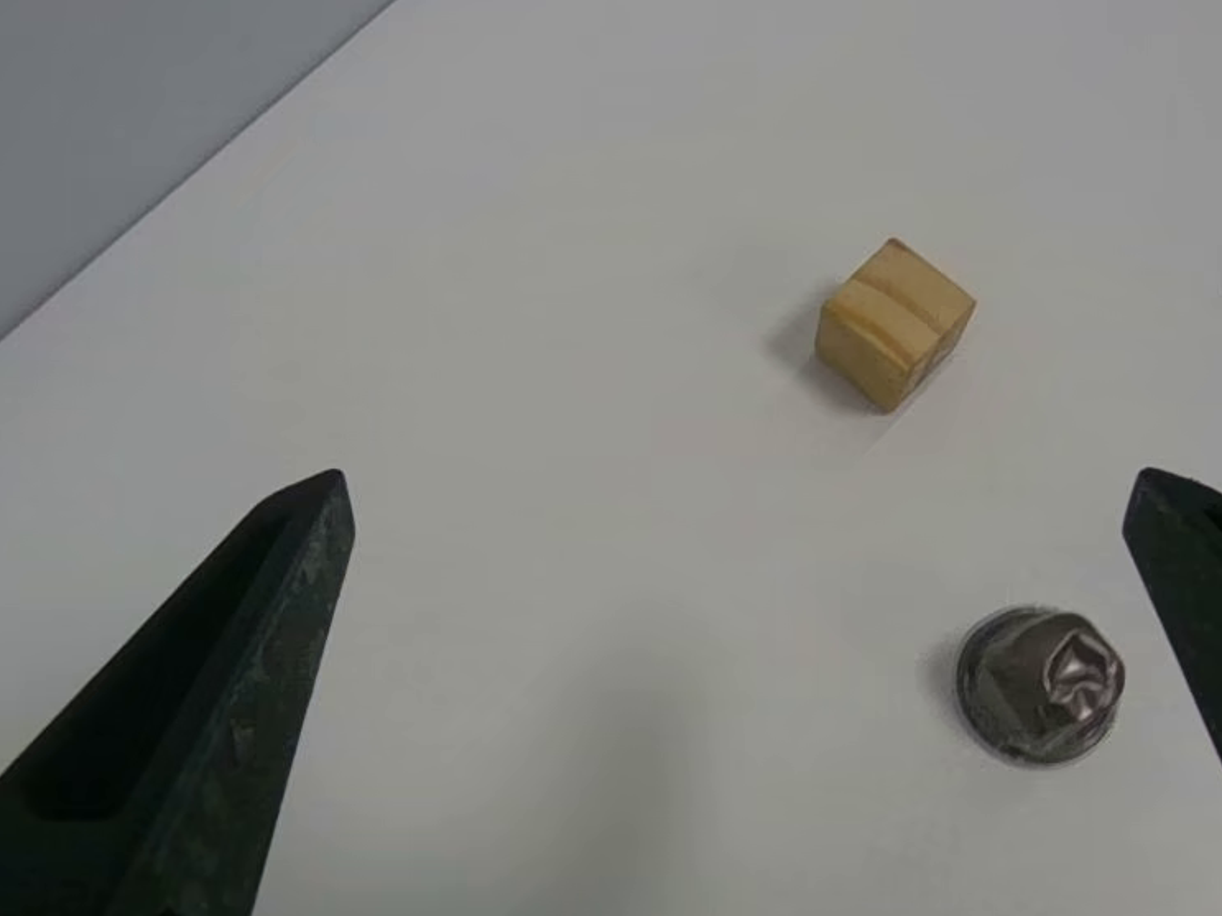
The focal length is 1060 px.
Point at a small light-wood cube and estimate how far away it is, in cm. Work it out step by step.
Pixel: (895, 313)
Opposite edges: (845, 377), (935, 270)
Apparent span = √((935 - 845)² + (377 - 270)²) = 140 px
True span ≈ 3.1 cm
Distance = focal length × true span / apparent span = 1060 × 3.1 / 140 = 23.5 cm
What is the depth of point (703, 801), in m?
0.236
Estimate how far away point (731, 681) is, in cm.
24.3
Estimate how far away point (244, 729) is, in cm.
8.9
